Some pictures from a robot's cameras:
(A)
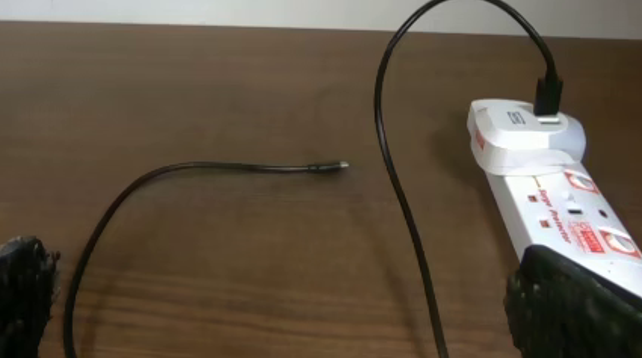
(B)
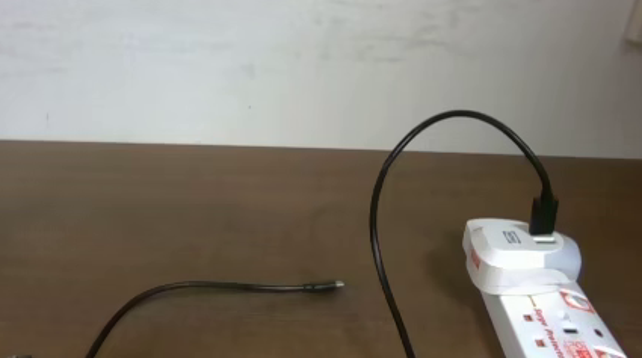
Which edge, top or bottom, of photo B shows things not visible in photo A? top
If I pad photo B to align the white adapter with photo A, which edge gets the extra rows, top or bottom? bottom
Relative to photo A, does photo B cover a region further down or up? up
